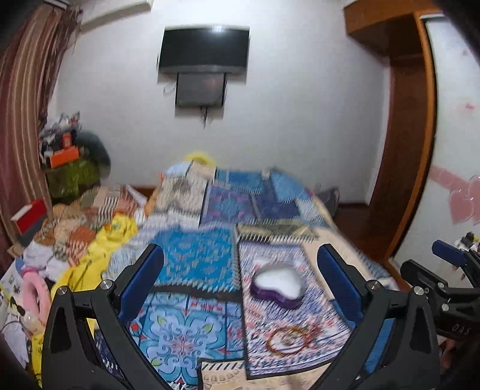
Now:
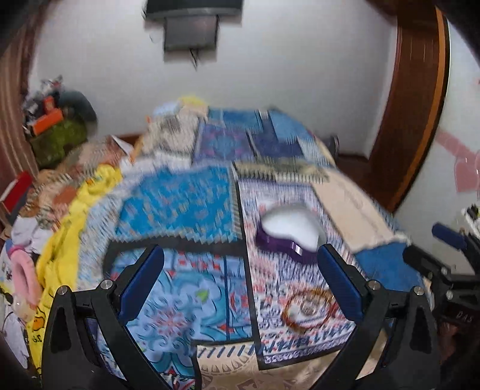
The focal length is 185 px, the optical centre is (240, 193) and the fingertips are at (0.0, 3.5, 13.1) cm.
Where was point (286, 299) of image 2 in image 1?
[270, 333]
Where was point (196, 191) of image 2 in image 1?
[204, 250]
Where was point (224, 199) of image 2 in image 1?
[227, 258]
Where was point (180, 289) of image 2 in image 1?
[191, 322]
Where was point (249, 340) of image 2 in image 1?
[241, 359]
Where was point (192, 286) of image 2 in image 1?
[201, 321]
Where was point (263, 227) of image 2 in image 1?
[256, 281]
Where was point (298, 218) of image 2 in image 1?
[286, 274]
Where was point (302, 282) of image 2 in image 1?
[284, 321]
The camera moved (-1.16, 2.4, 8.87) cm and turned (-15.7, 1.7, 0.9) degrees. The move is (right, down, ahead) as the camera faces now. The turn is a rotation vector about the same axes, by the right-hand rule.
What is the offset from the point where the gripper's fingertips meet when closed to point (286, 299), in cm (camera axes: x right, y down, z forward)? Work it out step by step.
In image 1: (270, 333)
Lens distortion: too large to triangulate
Estimated depth ≈ 18.8 cm
Right of the camera ≈ 5.4 cm
Down from the camera ≈ 12.6 cm
From the fingertips = (right, down, depth) - fingertips = (5.4, 12.6, 18.8) - (0.0, 3.5, 13.1) = (5.4, 9.1, 5.7) cm
Would the fingertips close on that exact spot? no
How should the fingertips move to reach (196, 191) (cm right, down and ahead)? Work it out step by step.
In image 1: (204, 250)
Lens distortion: small
Without the rotation = (204, 250) rotated by (15.7, -1.7, -0.9) degrees = (200, 198)
Disparity in y = 198 - 191 = 7 px, too small to triangulate
Estimated depth ≈ 35.1 cm
Right of the camera ≈ -8.6 cm
Down from the camera ≈ -0.4 cm
From the fingertips = (right, down, depth) - fingertips = (-8.6, -0.4, 35.1) - (0.0, 3.5, 13.1) = (-8.6, -3.9, 22.0) cm
Would the fingertips close on that exact spot? no
